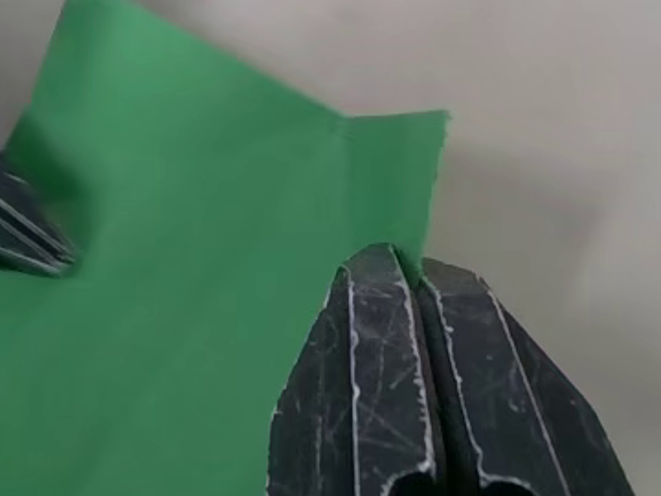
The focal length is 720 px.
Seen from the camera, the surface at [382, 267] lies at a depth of 9 cm.
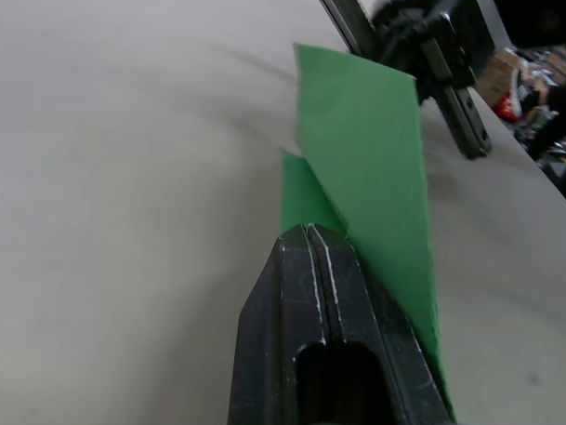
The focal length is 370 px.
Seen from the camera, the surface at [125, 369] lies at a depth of 8 cm.
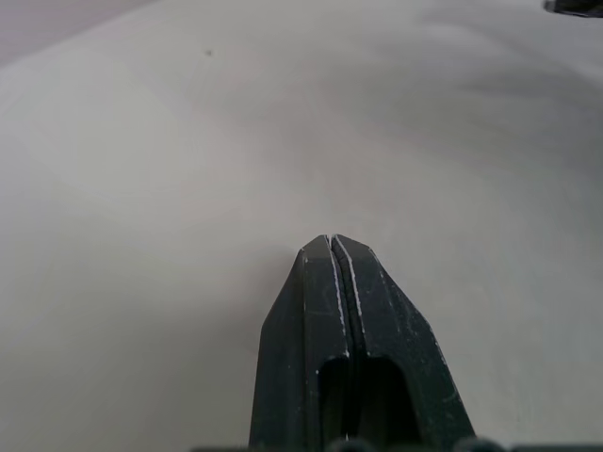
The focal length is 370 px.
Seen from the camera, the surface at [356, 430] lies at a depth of 6 cm.
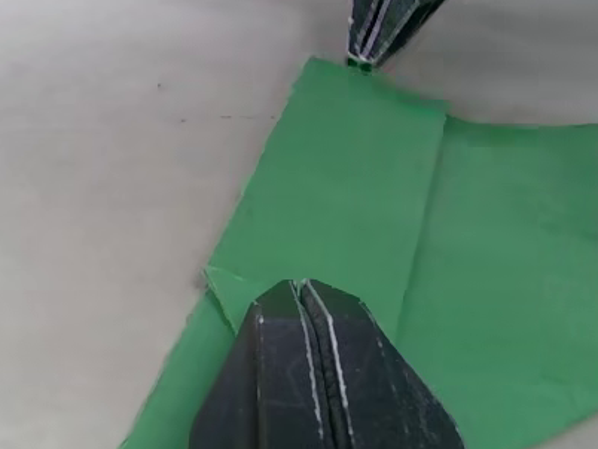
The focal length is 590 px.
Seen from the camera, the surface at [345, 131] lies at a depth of 14 cm.
